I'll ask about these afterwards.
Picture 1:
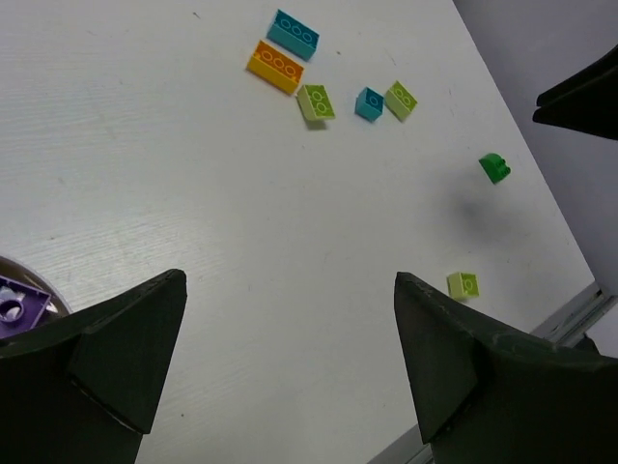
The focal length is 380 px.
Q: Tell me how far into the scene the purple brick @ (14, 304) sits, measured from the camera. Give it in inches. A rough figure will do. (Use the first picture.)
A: 8
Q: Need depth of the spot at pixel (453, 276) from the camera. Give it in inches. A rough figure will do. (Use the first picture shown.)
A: 20
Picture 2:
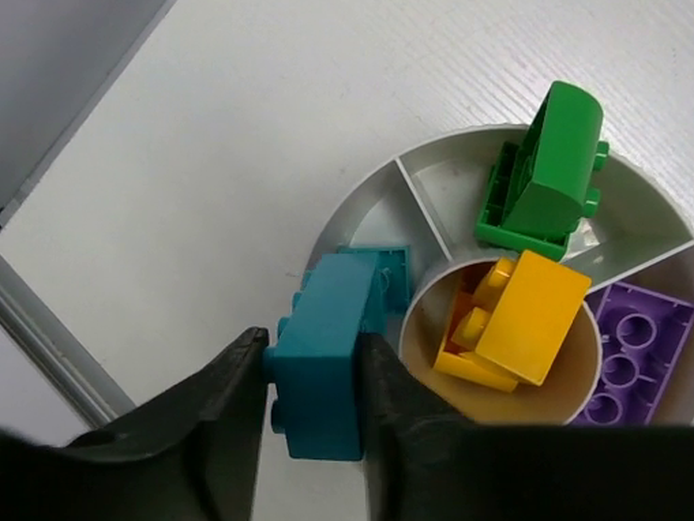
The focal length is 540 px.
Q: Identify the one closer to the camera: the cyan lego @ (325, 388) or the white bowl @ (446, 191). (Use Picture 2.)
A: cyan lego
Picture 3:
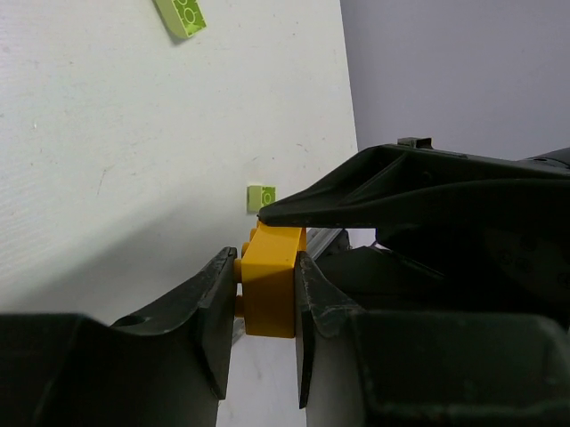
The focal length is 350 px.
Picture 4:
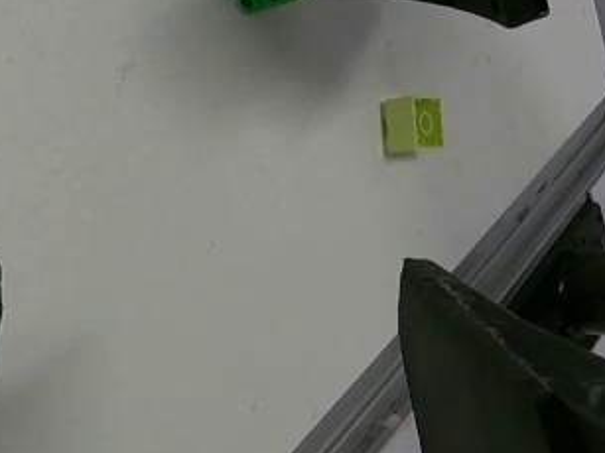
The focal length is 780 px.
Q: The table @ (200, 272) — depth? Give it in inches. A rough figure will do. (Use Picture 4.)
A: 14
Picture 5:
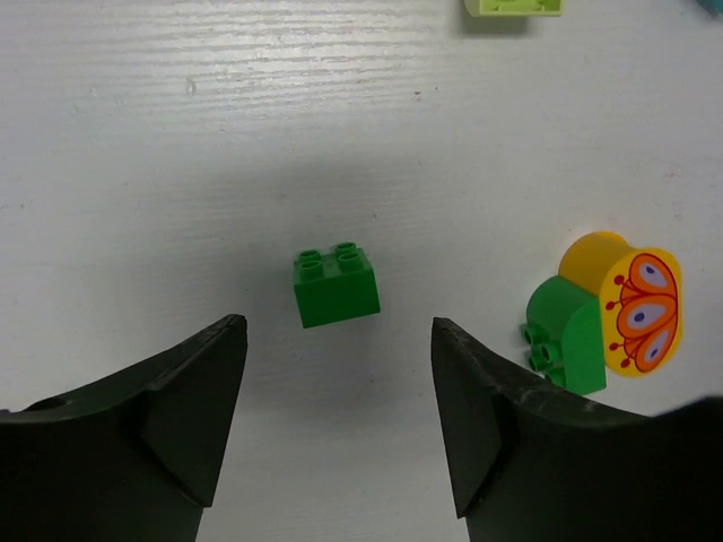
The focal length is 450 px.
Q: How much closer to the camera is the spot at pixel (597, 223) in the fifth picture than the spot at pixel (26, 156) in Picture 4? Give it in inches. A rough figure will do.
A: 3
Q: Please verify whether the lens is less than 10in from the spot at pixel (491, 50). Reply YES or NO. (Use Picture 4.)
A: NO
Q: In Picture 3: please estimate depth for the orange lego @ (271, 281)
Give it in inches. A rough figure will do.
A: 5
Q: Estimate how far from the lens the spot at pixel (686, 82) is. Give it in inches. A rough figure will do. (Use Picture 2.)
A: 10
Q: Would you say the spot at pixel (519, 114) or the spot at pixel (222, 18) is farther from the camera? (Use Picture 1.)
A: spot at pixel (519, 114)
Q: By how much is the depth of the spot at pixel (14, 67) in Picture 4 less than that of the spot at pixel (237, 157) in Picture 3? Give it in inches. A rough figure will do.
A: 6
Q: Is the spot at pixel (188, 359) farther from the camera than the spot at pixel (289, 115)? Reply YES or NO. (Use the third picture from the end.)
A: NO
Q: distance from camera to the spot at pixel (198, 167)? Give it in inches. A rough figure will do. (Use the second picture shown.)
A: 12
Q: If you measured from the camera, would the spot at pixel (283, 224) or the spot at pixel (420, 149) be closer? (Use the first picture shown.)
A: spot at pixel (283, 224)
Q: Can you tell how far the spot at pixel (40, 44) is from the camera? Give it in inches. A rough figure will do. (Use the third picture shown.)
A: 10
